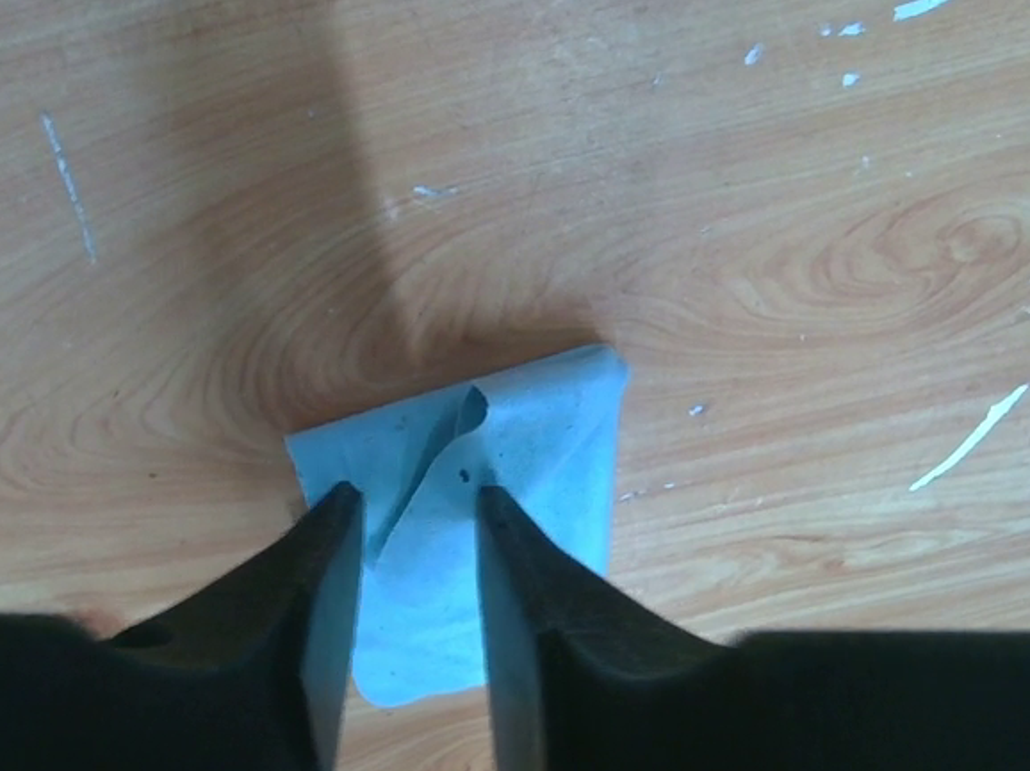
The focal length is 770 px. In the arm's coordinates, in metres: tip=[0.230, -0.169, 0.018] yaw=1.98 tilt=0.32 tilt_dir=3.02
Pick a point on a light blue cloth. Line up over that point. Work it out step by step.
Light blue cloth: pixel (517, 428)
Going straight down, the gripper lands at: (418, 490)
Error right in the image ≈ 0.018 m
Error up in the image ≈ 0.015 m
Image right, in the arm's axes = (cos(yaw), sin(yaw)) = (cos(1.98), sin(1.98)) = (-0.398, 0.917)
Image up, in the arm's axes = (-sin(yaw), cos(yaw)) = (-0.917, -0.398)
Move = error right × image right + error up × image up = 0.018 × (-0.398, 0.917) + 0.015 × (-0.917, -0.398) = (-0.021, 0.011) m
Target = tip + move = (0.230, -0.169) + (-0.021, 0.011) = (0.209, -0.158) m
Length of the move = √((-0.021)² + 0.011²) = 0.024 m
Lined up already (within 0.02 m)? 0.024 ≥ 0.02, so no
